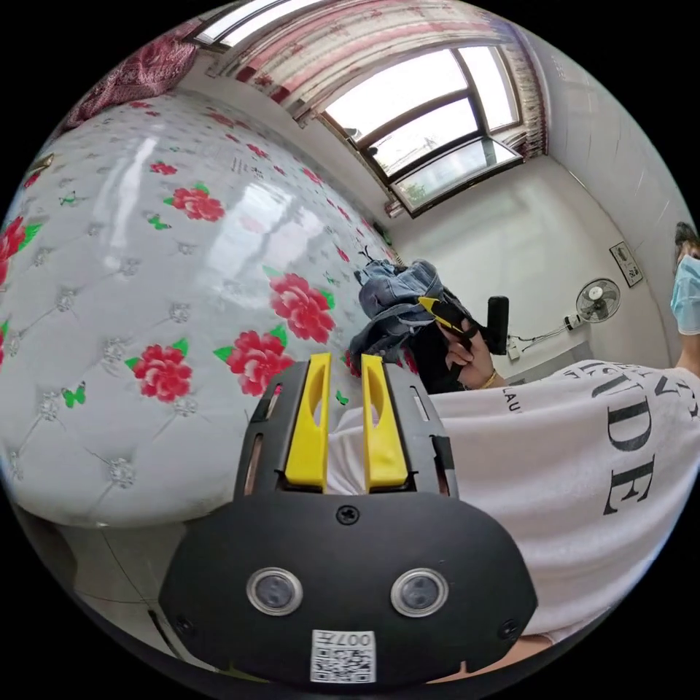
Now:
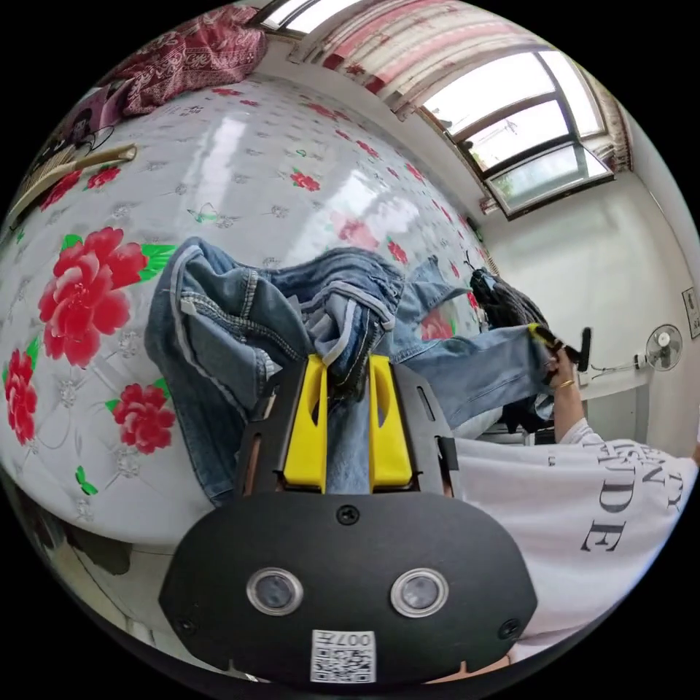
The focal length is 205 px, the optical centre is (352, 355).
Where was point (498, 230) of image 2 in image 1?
[405, 231]
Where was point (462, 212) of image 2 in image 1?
[368, 217]
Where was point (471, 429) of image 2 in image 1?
hidden
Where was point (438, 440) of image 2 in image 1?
on the gripper
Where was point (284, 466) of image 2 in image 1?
on the gripper
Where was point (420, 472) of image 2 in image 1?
on the gripper
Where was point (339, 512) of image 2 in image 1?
on the gripper
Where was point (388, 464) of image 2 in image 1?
moved
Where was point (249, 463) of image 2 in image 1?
on the gripper
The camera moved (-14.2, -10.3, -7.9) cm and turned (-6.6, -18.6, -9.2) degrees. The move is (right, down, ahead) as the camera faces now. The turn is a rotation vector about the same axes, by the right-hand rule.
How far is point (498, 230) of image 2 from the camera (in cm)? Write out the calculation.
In image 1: (405, 231)
Lens distortion: too large to triangulate
Estimated depth ≈ 153.6 cm
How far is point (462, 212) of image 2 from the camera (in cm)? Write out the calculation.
In image 1: (368, 217)
Lens distortion: too large to triangulate
Estimated depth ≈ 153.9 cm
